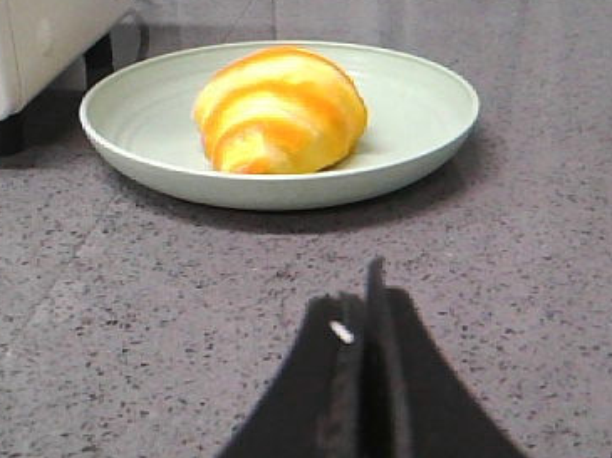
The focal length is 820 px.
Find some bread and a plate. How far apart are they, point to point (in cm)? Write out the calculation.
Bread: at (280, 109), depth ≈ 36.7 cm
Plate: at (423, 108), depth ≈ 45.2 cm
Difference in the image plane ≈ 7.2 cm
Depth difference = 45.2 − 36.7 = 8.5 cm
Distance = √(difference in the image plane² + depth difference²) = √(7.2² + 8.5²) = 11.1 cm
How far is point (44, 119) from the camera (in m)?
0.456
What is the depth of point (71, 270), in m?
0.316
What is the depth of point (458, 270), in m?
0.319
